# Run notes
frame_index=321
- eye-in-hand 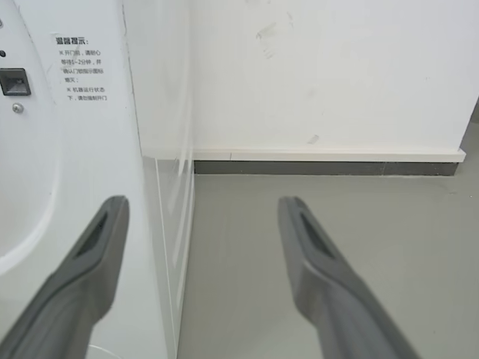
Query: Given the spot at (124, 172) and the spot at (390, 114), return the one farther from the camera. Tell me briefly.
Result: My answer is the spot at (390, 114).
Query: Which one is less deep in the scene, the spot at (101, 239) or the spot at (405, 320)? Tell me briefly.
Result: Closer: the spot at (101, 239)
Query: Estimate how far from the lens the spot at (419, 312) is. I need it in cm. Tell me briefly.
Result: Approximately 69.0 centimeters.
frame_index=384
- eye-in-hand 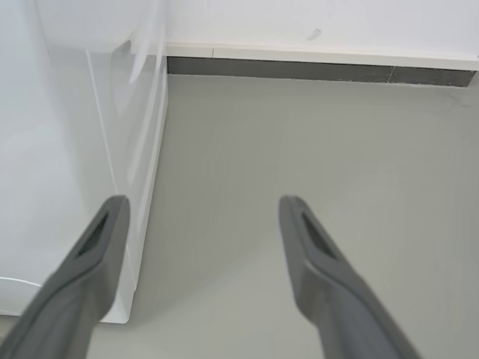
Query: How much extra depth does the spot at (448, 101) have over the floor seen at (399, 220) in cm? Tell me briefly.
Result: 23.2 centimeters behind.
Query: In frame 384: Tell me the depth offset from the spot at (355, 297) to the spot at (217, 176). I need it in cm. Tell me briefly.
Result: The spot at (217, 176) is 57.7 centimeters farther back.
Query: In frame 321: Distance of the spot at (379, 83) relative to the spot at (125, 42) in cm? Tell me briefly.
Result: Straight line: 75.9 centimeters.
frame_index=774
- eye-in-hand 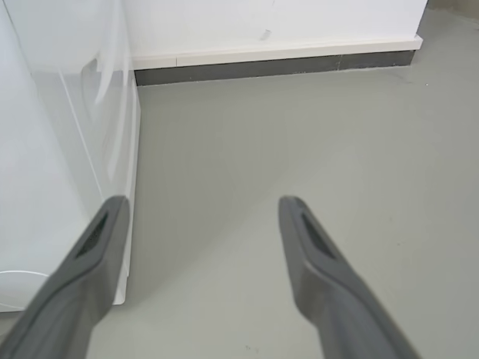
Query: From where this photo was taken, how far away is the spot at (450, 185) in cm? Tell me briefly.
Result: 71.5 centimeters or so.
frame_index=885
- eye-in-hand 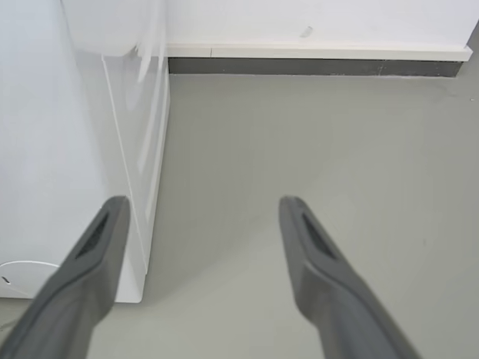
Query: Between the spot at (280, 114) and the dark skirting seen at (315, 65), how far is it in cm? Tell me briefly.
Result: Around 17.2 centimeters.
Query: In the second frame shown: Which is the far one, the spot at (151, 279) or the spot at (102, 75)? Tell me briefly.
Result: The spot at (151, 279), I'd say.
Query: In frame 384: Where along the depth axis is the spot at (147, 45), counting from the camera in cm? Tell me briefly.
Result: About 49.9 centimeters.
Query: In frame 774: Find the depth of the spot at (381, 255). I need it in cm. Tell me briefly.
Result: Its depth is about 60.9 centimeters.
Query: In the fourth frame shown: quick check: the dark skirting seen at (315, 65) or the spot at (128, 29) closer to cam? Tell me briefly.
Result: The spot at (128, 29) is the nearer one.
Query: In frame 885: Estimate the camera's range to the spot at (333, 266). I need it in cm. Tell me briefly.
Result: That's 9.0 centimeters.
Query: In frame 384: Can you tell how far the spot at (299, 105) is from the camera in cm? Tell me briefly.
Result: Maybe 81.2 centimeters.
